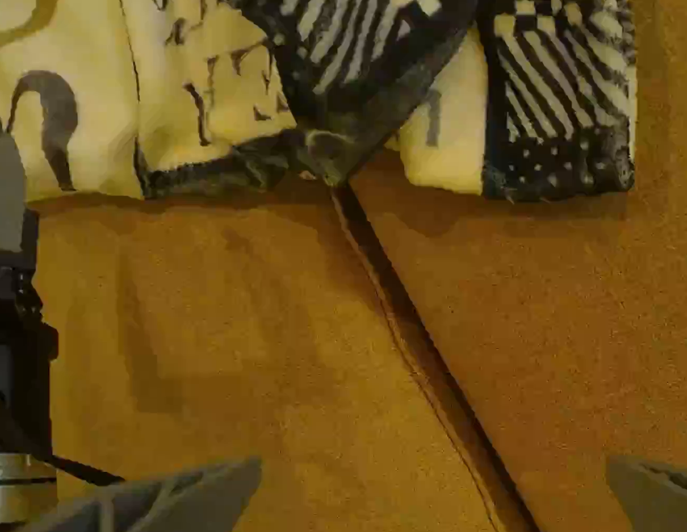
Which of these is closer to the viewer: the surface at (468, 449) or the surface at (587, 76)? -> the surface at (587, 76)
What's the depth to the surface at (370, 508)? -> roughly 33.0 cm
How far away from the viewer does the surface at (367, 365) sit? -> roughly 33.5 cm
